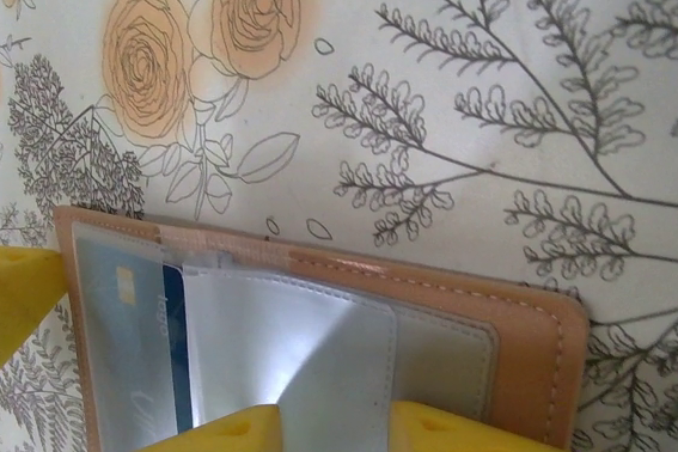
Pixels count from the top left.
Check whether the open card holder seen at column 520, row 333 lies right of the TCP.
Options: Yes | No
Yes
